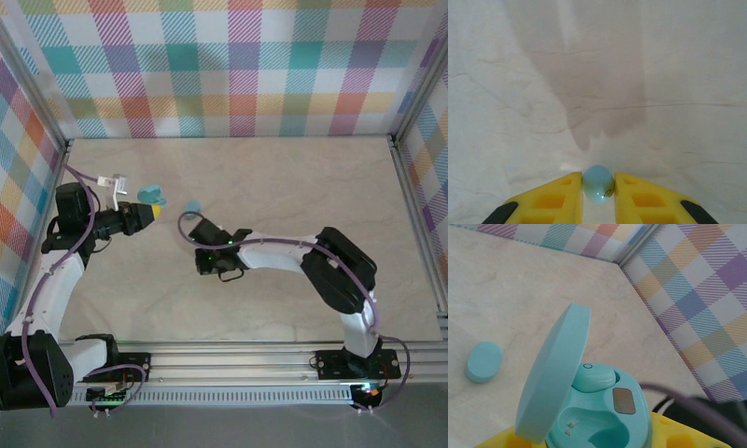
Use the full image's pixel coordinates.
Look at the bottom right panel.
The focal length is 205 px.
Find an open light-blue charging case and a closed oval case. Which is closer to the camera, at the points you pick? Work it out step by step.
Open light-blue charging case: pixel (605, 432), depth ≈ 7.2 cm
Closed oval case: pixel (483, 361), depth ≈ 28.2 cm
Depths: 7.2 < 28.2
Closer to the camera: open light-blue charging case
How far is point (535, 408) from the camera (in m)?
0.055
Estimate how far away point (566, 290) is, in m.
0.538
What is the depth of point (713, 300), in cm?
74.5
